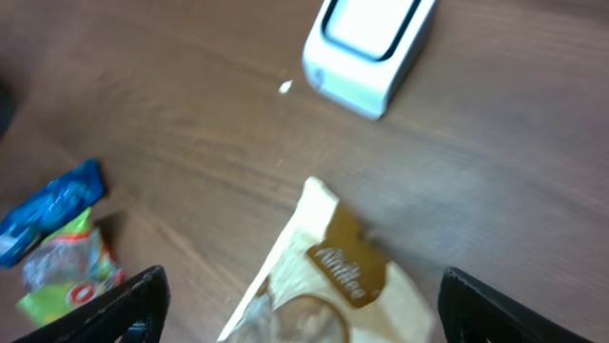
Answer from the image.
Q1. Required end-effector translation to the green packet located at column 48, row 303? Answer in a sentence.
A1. For the jaws to reach the green packet located at column 48, row 303, they need to travel 0.244m left, 0.167m down and 0.140m forward.

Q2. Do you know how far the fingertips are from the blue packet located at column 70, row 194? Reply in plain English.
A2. Distance from the fingertips to the blue packet located at column 70, row 194: 0.383m.

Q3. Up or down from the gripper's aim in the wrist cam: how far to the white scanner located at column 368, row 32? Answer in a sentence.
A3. The up/down move of the end effector in its own frame that lines it up with the white scanner located at column 368, row 32 is 0.069m up.

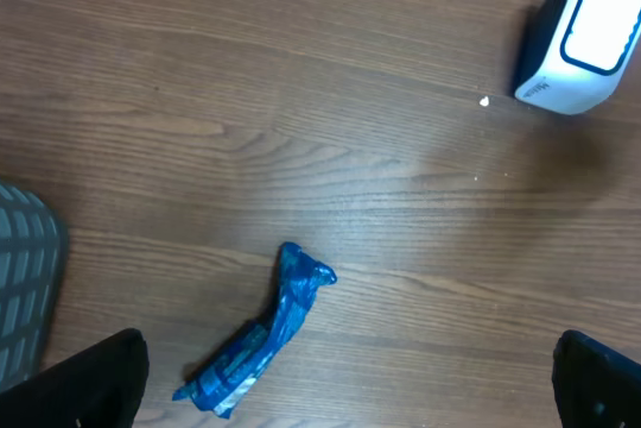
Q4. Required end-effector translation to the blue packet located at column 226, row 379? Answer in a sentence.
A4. For the jaws to reach the blue packet located at column 226, row 379, they need to travel 0.106m left, 0.208m down and 0.170m forward.

